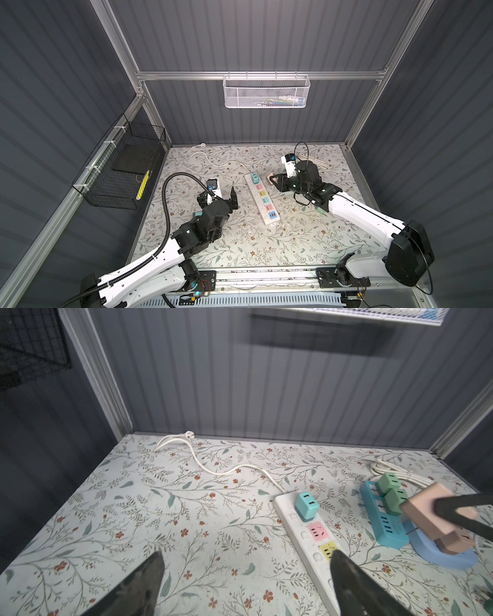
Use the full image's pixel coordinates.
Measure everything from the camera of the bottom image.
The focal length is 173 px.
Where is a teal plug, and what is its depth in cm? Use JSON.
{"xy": [307, 506], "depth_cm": 34.3}
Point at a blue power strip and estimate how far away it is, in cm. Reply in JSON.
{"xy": [379, 519], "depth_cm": 38.9}
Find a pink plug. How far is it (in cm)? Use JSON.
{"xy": [427, 514], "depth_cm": 18.3}
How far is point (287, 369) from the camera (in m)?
0.522
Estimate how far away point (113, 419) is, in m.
0.585
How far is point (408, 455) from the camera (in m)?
0.624
